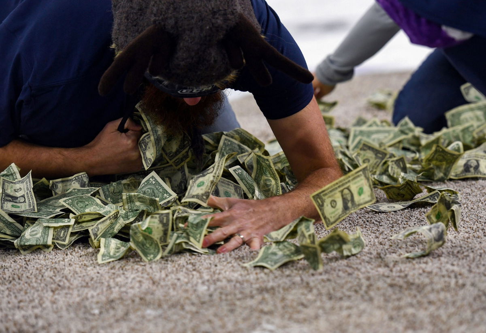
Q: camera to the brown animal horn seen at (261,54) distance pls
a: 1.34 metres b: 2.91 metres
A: a
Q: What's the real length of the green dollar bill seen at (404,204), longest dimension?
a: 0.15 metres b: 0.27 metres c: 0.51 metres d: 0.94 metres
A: a
